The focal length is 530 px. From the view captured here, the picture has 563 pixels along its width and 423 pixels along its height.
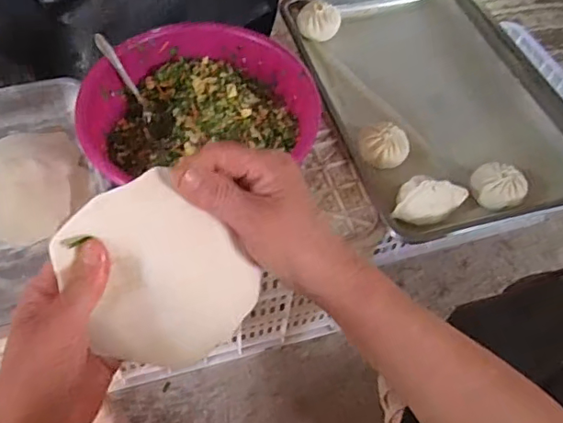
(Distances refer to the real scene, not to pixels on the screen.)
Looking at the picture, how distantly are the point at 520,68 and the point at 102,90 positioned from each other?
0.811m

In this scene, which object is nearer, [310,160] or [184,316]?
[184,316]

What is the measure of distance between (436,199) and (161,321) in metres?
0.571

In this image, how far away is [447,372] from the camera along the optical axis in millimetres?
326

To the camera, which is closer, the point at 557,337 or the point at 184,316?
the point at 184,316

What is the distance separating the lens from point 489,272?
3.780 feet

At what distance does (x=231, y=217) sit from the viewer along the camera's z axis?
32.1 cm

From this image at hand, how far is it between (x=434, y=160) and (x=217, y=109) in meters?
0.382

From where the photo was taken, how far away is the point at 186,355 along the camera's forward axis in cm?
33.8

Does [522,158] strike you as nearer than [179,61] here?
No

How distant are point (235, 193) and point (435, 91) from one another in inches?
37.29

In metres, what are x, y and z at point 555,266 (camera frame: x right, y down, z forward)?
(0.594, 0.119, 1.177)

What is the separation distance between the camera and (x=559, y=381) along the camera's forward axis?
0.528 meters

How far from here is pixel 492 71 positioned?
43.30 inches

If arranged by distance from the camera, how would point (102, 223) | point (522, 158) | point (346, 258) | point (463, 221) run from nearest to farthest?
point (102, 223), point (346, 258), point (463, 221), point (522, 158)

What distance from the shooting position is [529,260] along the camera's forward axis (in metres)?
1.194

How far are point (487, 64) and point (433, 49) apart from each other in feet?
0.411

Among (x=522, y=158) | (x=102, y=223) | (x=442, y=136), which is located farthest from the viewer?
(x=442, y=136)

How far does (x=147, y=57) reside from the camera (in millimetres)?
825

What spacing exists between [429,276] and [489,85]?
408mm

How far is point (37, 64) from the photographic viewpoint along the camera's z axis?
96.1 centimetres

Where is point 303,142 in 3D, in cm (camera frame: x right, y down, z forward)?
(3.0, -9.5, 72.9)

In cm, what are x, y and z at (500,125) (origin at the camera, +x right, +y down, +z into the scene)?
(42.9, -16.9, 105.9)
